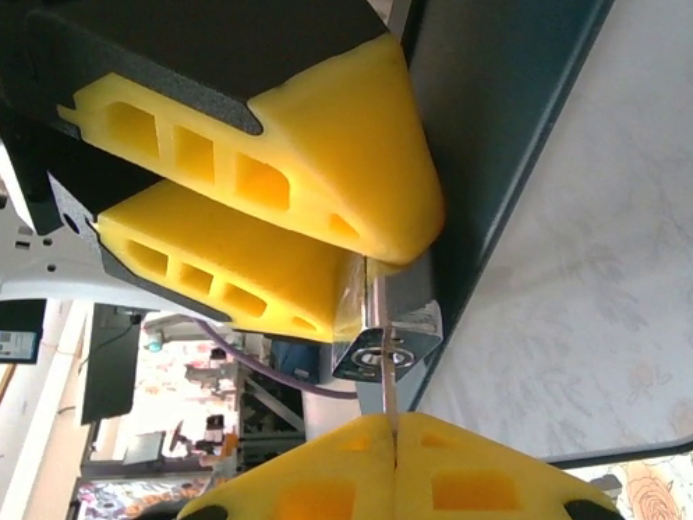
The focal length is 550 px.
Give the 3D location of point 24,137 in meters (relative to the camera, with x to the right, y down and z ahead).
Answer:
(-0.067, -0.026, 0.116)

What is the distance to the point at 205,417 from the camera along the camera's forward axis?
400.8cm

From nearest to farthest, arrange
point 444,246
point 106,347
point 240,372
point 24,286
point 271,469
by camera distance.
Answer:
1. point 271,469
2. point 444,246
3. point 24,286
4. point 106,347
5. point 240,372

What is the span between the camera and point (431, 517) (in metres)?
0.061

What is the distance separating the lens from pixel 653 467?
21.0 cm

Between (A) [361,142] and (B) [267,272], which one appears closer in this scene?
(A) [361,142]

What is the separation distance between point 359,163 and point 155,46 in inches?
1.37

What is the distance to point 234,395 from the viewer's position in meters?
4.091

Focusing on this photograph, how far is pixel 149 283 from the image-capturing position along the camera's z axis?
0.445 feet

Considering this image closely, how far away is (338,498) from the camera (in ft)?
0.241

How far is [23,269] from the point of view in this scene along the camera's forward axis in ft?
1.220

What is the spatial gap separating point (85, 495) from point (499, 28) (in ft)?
13.251

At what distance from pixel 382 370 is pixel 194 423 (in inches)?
163.90

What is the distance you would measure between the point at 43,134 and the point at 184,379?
13.899 ft

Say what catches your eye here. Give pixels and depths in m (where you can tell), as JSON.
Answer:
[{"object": "padlock", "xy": [391, 345], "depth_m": 0.102}, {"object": "key", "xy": [388, 393]}]

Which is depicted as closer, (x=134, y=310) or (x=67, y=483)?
(x=134, y=310)

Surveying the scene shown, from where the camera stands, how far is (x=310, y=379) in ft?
2.944

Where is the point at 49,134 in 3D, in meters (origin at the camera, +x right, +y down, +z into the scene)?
(-0.064, -0.027, 0.120)
